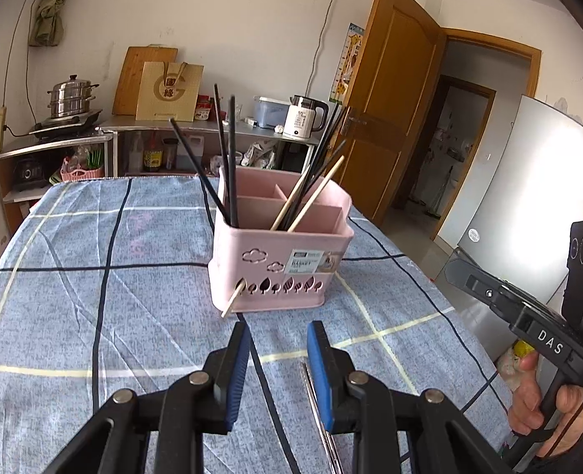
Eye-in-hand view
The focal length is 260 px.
In camera coordinates, the spot at pixel (399, 276) has a depth of 44 cm.
The depth of the spot at pixel (416, 412) is 6 cm.
Straight-line distance, the spot at pixel (338, 378) to the spot at pixel (319, 242): 19 cm.
